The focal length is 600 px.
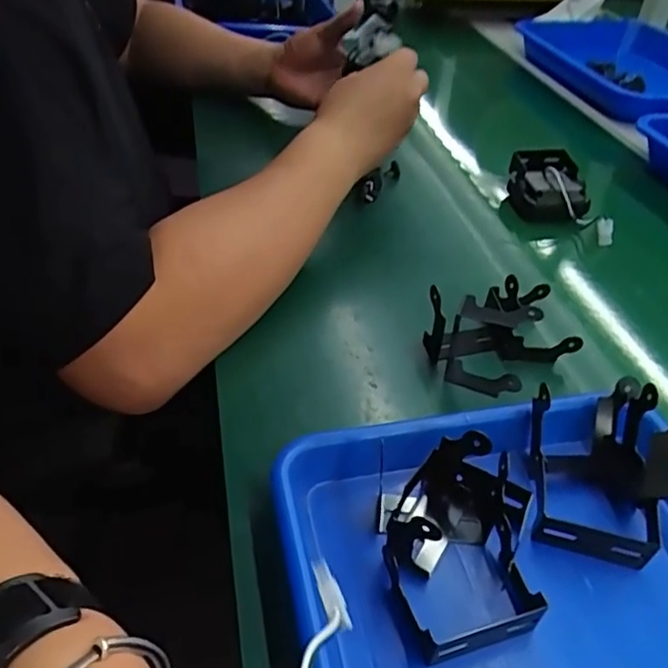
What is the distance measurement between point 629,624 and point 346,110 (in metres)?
0.42

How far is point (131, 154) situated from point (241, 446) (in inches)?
15.65

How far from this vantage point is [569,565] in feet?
1.06

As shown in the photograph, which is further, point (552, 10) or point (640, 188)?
point (552, 10)

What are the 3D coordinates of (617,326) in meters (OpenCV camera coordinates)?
(0.233, -0.006, 0.497)

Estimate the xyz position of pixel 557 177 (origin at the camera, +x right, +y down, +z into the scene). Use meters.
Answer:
(0.227, -0.159, 0.614)

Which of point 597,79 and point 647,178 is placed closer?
point 647,178

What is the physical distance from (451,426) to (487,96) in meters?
1.22

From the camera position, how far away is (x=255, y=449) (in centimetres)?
38.0

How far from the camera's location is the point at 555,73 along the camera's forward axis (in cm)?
100.7

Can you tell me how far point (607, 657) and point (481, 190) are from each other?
0.48 meters

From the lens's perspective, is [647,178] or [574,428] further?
[647,178]

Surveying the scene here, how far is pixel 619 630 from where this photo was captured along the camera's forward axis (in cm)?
30.4

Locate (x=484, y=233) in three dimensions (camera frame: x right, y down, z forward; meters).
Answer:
(0.145, -0.097, 0.584)

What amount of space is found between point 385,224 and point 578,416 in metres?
0.28

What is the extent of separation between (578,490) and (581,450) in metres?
0.03

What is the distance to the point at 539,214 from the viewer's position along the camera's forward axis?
0.62 metres

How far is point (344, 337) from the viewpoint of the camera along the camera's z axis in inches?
18.24

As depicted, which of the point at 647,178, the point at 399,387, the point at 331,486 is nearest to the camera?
the point at 331,486

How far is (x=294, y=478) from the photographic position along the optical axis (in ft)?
1.12

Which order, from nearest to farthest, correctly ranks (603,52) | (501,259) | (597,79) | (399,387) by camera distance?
1. (399,387)
2. (501,259)
3. (597,79)
4. (603,52)

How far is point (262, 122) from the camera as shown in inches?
31.32

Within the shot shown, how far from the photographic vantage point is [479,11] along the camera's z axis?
3.732ft
